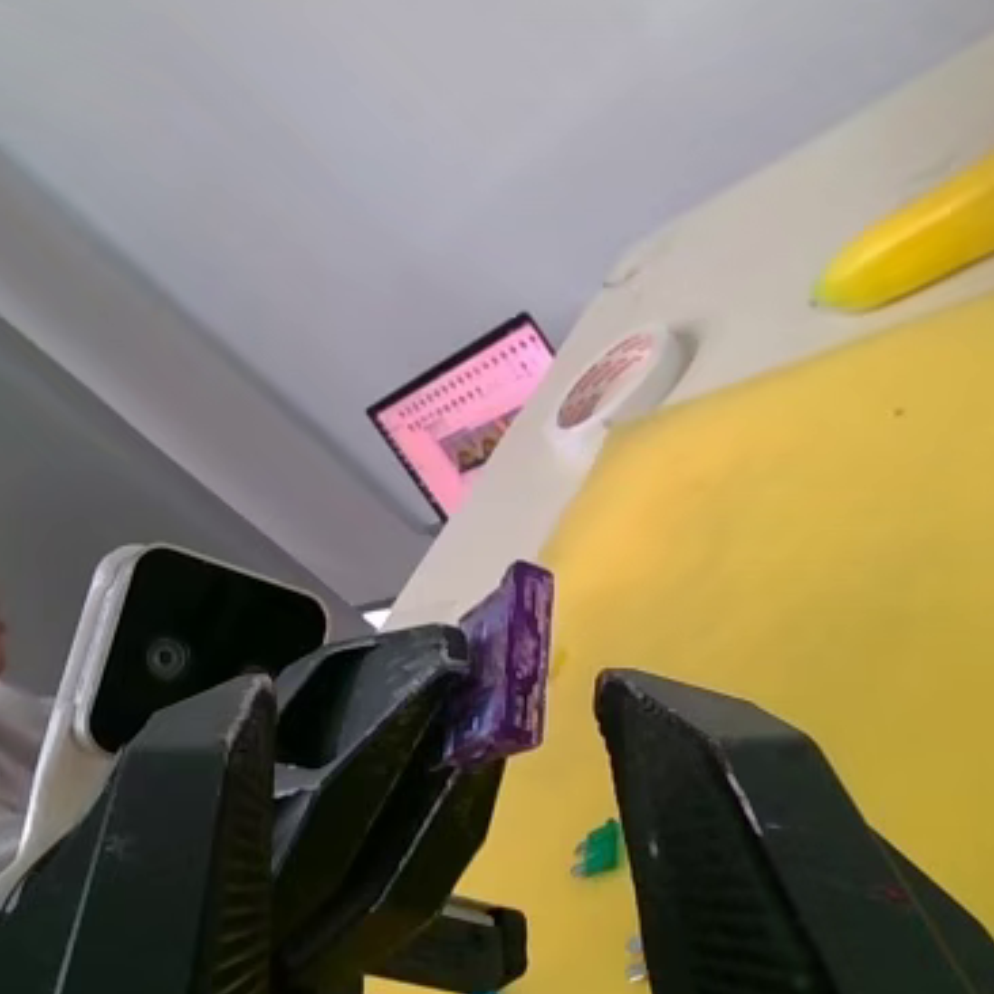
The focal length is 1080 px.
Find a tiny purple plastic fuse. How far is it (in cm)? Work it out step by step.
Position in the image: (506, 664)
Edges: (489, 763), (503, 576)
Span in pixels = √((503 - 489)² + (763 - 576)²) = 188 px
Actual span ≈ 1.9 cm
Distance = focal length × actual span / span in pixels = 1080 × 1.9 / 188 = 10.9 cm
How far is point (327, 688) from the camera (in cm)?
13.5
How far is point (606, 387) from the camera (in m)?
0.704
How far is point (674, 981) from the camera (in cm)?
8.5
